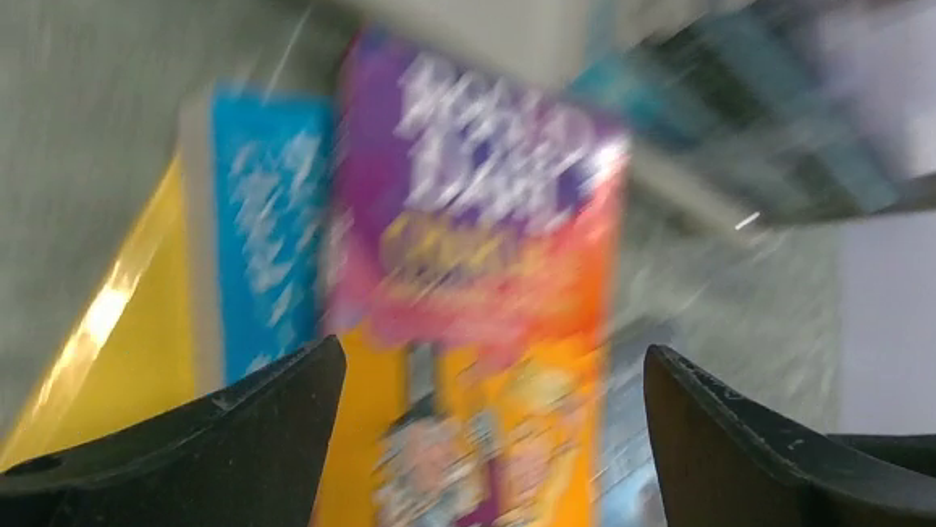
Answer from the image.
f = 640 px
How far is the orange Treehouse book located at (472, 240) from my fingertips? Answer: 10.8cm in a straight line.
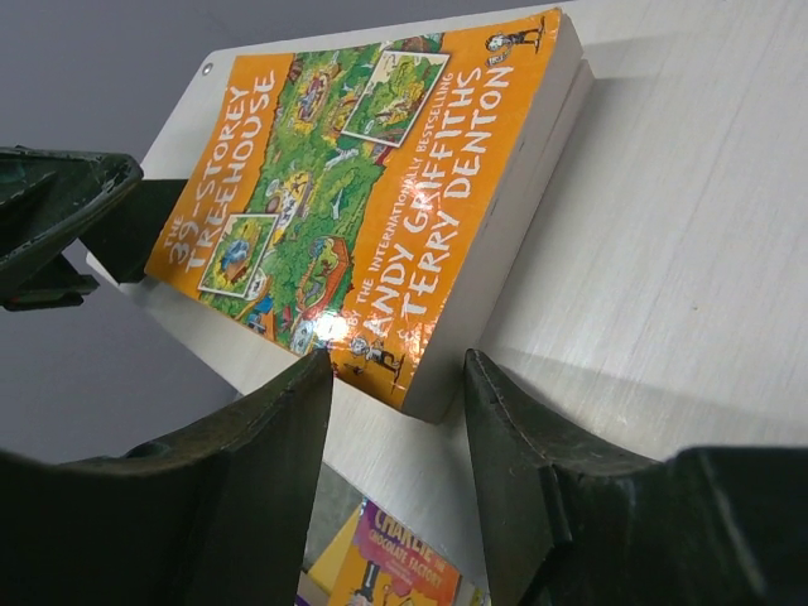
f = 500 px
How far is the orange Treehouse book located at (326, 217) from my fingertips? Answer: 6.4cm in a straight line.
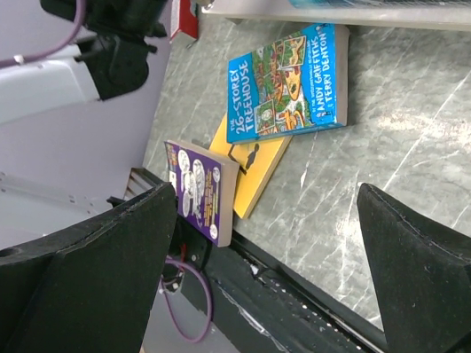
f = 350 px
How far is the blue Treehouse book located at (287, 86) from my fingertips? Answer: 31.9cm in a straight line.
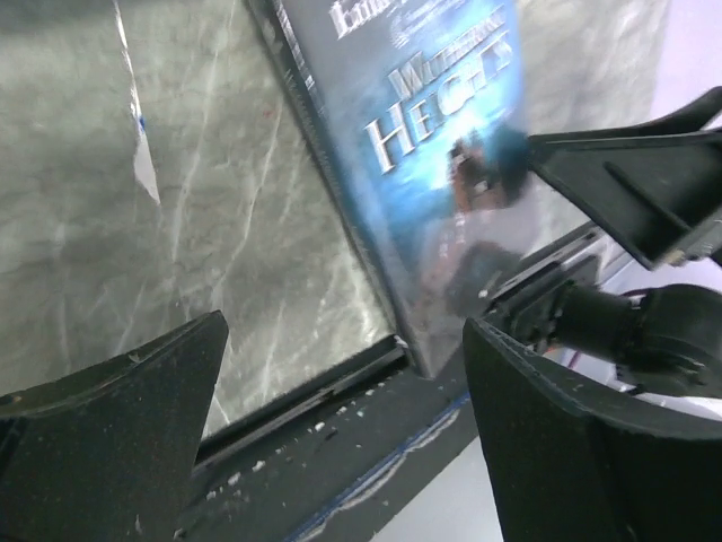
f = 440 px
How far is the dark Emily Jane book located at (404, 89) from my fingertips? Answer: 11.3cm in a straight line.
